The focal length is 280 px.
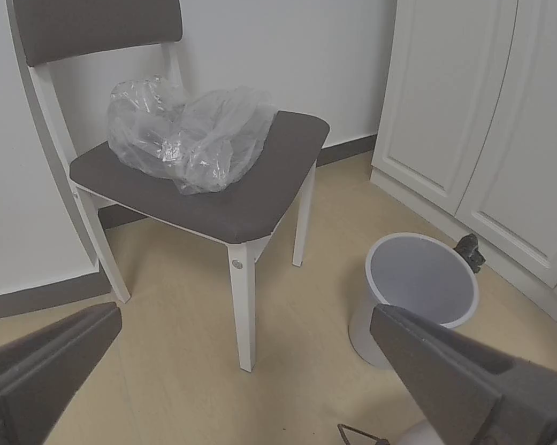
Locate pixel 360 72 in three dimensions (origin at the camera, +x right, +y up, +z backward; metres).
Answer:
(0.369, 0.629, -1.067)

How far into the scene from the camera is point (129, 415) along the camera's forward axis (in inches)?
18.80

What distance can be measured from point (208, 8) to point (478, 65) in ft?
2.61

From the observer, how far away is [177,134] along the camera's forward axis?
284 millimetres

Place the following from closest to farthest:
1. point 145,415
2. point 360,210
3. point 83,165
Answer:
1. point 83,165
2. point 145,415
3. point 360,210

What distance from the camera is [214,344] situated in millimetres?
631

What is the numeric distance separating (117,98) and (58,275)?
531 mm

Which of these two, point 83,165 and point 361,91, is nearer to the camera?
point 83,165

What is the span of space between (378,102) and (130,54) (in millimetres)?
1109

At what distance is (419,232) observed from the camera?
0.96 m

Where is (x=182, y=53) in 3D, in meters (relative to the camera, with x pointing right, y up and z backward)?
(-0.272, 0.481, -0.669)

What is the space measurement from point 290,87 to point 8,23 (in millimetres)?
865

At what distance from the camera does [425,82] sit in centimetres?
78.6

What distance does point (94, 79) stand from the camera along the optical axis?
57.6 centimetres

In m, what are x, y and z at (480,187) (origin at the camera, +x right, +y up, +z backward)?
(0.631, 0.084, -0.768)

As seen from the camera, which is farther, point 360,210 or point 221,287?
point 360,210

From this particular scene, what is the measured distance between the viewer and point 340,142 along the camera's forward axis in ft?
4.11

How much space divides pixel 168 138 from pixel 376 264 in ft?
1.64

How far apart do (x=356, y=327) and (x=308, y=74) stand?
84.7 centimetres

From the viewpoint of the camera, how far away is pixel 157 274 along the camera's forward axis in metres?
0.76

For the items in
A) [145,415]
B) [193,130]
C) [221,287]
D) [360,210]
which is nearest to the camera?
[193,130]

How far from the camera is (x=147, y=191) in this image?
12.66 inches
